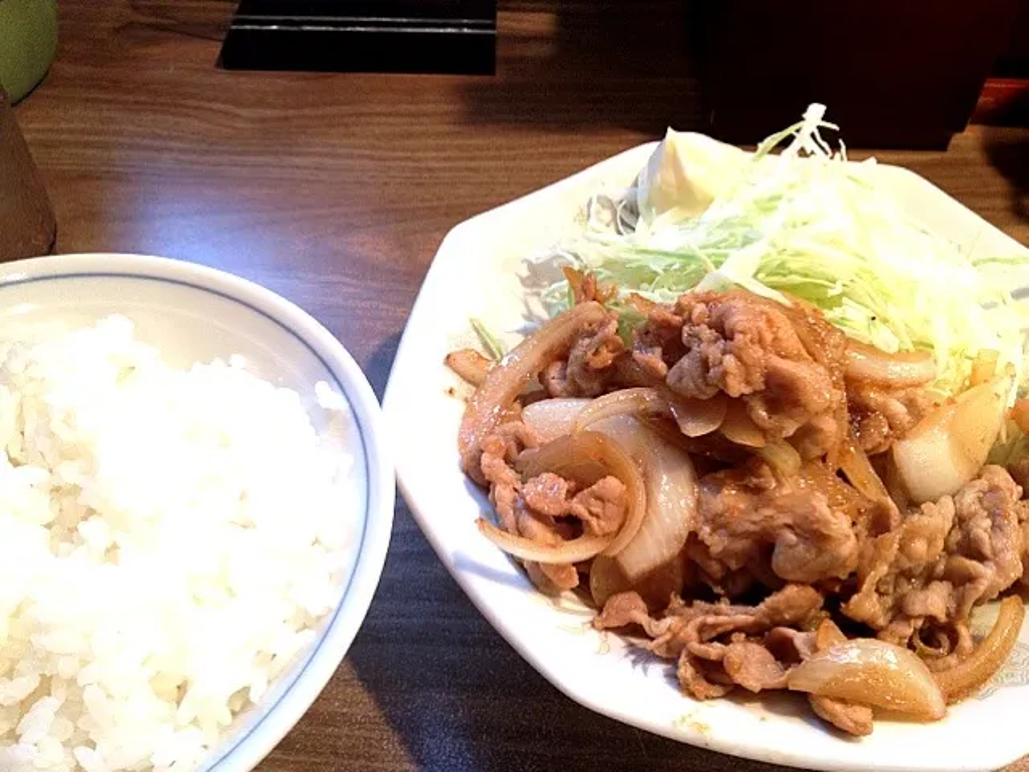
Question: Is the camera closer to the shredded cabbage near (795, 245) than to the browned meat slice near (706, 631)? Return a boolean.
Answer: False

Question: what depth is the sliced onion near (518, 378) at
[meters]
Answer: 0.422 m.

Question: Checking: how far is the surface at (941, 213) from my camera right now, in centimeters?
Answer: 47.6 cm.

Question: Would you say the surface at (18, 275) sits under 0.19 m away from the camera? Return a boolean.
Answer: False

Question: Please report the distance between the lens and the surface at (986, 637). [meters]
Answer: 0.366 m.

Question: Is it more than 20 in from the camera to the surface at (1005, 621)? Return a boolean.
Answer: False

